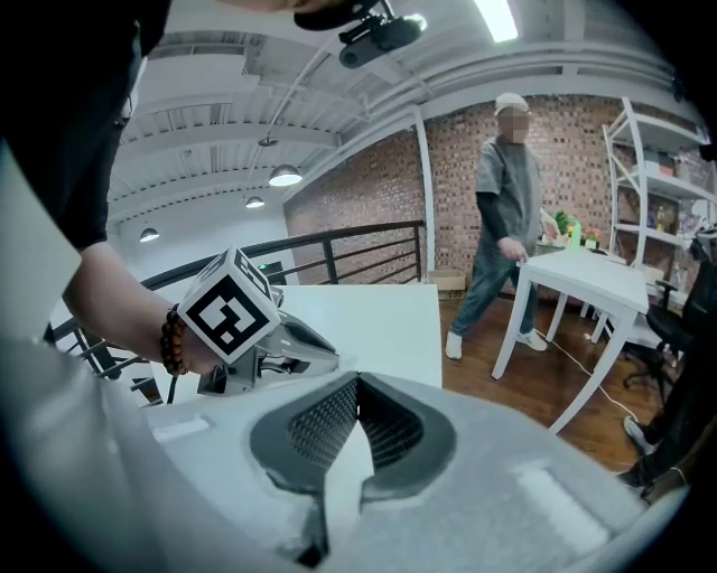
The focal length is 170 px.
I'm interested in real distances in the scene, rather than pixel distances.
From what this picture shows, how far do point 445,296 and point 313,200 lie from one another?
12.317 ft

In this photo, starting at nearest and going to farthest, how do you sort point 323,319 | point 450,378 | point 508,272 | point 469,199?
1. point 323,319
2. point 508,272
3. point 450,378
4. point 469,199

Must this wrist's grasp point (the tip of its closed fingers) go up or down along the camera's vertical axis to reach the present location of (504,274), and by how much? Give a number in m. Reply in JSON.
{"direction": "up", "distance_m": 0.125}

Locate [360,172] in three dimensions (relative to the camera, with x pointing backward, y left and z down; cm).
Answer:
(-267.7, -0.5, -203.5)

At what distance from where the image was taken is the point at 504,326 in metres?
1.326

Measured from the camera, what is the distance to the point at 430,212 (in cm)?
198.8

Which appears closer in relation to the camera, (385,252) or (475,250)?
(475,250)

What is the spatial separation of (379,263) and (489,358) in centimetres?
138.2

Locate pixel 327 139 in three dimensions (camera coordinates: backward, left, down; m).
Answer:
(-2.463, 0.584, -2.681)

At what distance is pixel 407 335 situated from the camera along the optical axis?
31.1cm

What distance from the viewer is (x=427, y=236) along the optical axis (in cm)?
213.2

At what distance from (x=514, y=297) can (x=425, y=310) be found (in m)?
2.086

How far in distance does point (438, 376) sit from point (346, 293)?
41.0 centimetres

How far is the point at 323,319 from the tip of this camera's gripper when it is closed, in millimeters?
332

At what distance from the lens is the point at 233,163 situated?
257.2cm

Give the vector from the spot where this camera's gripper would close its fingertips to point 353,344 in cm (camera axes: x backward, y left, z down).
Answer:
(-20.8, 0.5, 5.7)

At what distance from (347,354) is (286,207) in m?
6.096

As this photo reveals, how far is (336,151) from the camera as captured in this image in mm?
2590

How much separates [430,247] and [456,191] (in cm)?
79.6

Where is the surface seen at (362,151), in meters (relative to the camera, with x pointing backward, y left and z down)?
(-2.464, -0.043, -2.342)

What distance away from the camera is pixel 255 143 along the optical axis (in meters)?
2.169

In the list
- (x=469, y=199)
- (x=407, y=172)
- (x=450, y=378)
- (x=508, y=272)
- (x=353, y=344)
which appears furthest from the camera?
(x=407, y=172)

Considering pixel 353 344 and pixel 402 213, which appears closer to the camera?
pixel 353 344

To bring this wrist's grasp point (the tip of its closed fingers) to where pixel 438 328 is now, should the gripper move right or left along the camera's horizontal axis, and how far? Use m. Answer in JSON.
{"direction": "right", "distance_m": 0.161}

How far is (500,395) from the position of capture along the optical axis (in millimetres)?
783

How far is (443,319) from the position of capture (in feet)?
5.434

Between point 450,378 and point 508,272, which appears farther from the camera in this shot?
point 450,378
